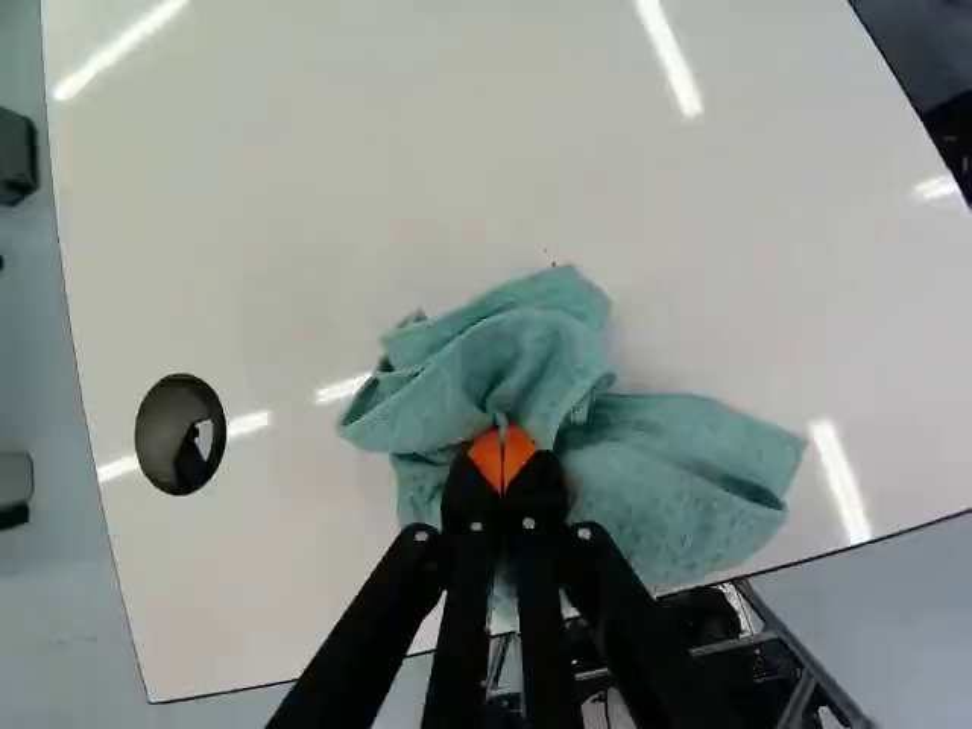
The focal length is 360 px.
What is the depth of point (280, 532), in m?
0.235
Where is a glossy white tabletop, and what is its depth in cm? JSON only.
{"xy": [306, 198], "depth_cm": 24.6}
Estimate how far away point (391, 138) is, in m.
0.237
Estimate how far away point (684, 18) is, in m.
0.206
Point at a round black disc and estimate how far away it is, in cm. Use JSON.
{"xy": [178, 435], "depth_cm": 25.4}
